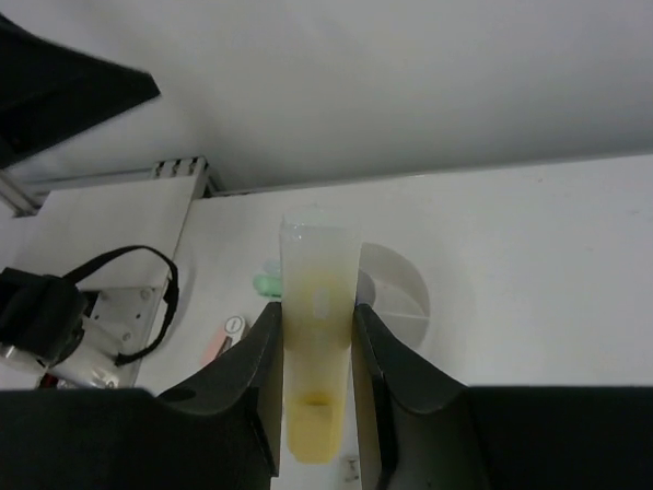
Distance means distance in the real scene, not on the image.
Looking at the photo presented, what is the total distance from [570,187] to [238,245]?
41.9 cm

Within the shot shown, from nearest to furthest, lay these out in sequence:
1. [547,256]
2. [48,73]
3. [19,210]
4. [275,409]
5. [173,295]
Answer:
[275,409] → [48,73] → [547,256] → [173,295] → [19,210]

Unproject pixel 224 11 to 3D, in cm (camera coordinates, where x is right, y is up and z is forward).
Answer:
(-12.2, 28.0, 51.8)

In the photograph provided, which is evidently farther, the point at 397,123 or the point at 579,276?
the point at 397,123

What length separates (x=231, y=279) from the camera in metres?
0.539

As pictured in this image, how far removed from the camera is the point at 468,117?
61.7cm

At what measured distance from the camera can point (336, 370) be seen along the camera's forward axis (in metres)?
0.142

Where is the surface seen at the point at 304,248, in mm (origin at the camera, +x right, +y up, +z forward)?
(-6, -1, 120)

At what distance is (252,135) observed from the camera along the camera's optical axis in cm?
67.0

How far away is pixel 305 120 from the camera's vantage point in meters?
0.642

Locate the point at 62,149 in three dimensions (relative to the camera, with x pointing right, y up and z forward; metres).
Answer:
(-0.445, 0.161, 0.723)

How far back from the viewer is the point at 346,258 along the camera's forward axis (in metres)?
0.120

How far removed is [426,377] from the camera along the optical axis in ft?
0.274

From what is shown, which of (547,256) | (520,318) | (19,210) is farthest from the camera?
(19,210)

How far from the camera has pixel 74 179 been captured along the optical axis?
77.4cm

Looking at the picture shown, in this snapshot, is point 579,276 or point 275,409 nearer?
point 275,409

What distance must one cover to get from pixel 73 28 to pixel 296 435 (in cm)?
60.8

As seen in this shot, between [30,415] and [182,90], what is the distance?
25.56 inches

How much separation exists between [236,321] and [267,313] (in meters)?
0.354

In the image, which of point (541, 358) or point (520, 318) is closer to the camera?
point (541, 358)

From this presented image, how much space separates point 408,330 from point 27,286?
1.118 ft

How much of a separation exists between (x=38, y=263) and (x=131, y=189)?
16.9cm

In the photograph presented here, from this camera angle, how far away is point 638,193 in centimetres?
49.1
